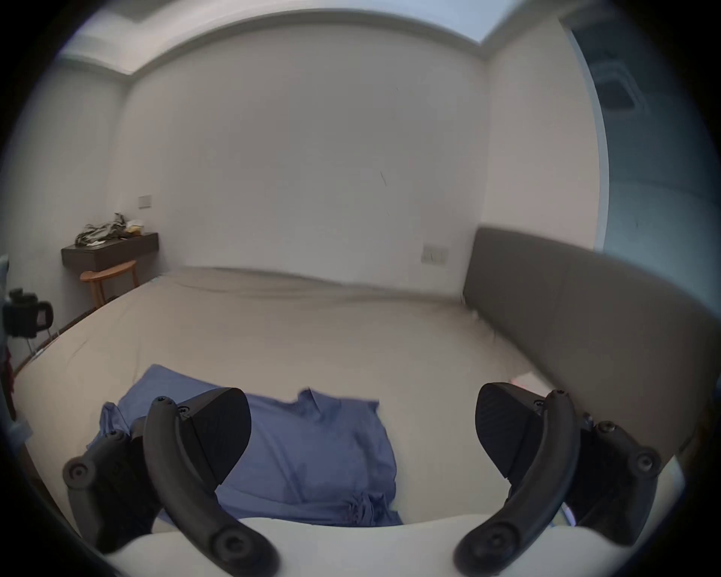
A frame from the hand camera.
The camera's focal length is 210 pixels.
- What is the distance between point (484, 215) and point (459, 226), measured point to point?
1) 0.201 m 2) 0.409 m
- 1)
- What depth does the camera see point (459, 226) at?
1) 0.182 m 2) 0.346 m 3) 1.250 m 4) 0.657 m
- 3)
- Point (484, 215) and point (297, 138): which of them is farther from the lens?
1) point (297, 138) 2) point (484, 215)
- 2)
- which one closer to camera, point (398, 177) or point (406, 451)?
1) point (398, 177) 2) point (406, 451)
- 2)
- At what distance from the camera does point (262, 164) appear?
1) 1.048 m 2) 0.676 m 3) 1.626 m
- 1)
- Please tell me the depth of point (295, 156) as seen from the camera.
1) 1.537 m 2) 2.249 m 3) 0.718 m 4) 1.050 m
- 4)
